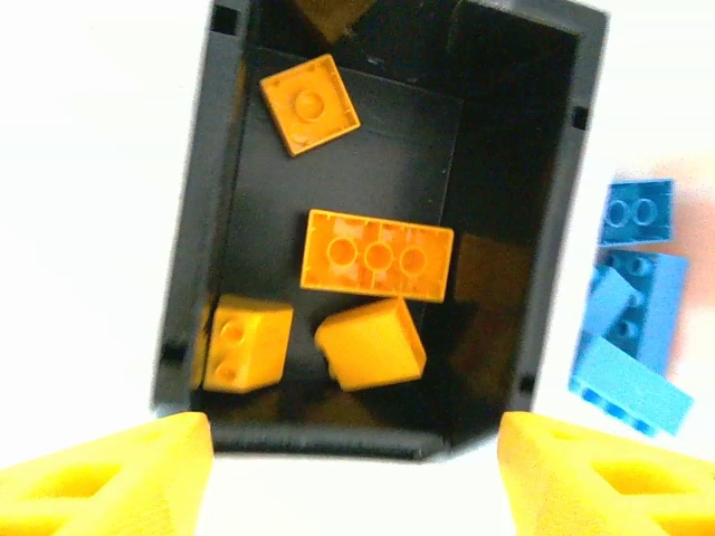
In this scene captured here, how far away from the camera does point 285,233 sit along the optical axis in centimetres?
19.7

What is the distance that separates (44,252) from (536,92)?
0.656 feet

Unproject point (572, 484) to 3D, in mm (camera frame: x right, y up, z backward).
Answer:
(33, -32, -64)

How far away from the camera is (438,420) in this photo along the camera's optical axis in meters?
0.184

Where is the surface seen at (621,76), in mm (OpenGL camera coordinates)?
(140, 100, -224)

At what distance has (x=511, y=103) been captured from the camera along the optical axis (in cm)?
16.7

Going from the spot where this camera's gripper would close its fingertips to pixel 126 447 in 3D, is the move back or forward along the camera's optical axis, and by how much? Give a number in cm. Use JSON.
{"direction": "back", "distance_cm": 1.9}

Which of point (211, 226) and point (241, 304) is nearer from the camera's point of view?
point (211, 226)

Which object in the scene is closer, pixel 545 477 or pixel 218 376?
pixel 545 477

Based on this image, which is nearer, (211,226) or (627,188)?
(211,226)

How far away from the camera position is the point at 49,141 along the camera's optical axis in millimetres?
173

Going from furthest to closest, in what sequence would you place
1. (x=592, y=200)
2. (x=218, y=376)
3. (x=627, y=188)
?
(x=627, y=188) → (x=218, y=376) → (x=592, y=200)

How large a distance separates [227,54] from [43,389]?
0.527 ft

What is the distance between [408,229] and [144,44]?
132mm

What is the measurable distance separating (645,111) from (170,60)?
23.4cm

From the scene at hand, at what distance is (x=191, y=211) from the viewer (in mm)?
116

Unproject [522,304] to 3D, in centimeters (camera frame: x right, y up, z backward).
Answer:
(5.7, -1.2, -14.7)

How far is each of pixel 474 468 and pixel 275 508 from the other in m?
0.107

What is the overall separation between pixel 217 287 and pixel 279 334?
0.033m

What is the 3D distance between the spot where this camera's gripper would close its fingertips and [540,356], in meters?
0.081

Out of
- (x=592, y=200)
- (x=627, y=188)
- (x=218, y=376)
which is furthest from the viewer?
(x=627, y=188)

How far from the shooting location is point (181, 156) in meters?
0.185

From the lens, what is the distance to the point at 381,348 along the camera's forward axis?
191mm

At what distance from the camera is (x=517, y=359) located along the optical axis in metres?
0.145

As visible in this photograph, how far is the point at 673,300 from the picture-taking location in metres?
0.212

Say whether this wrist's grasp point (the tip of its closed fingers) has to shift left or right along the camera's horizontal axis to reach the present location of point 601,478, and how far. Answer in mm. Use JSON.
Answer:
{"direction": "right", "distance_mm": 36}

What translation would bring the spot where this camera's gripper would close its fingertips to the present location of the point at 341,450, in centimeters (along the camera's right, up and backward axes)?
(-0.5, -3.8, -8.3)
